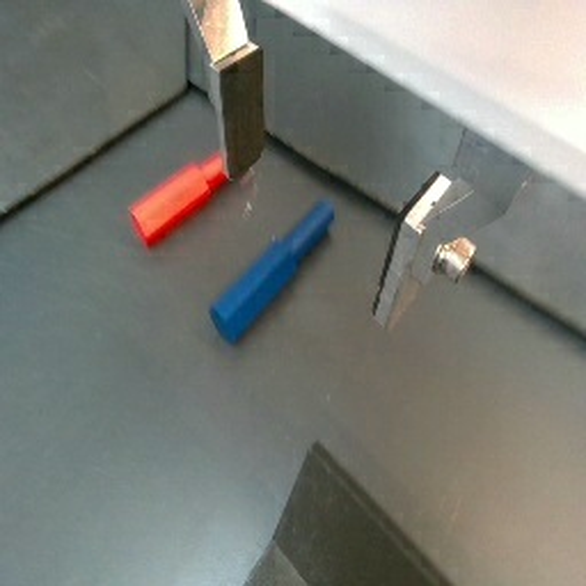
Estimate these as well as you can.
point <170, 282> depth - 9.5 in
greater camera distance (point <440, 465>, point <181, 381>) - point <181, 381>
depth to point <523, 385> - 7.7 in
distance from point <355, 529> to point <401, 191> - 7.0 in
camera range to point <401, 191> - 10.0 in
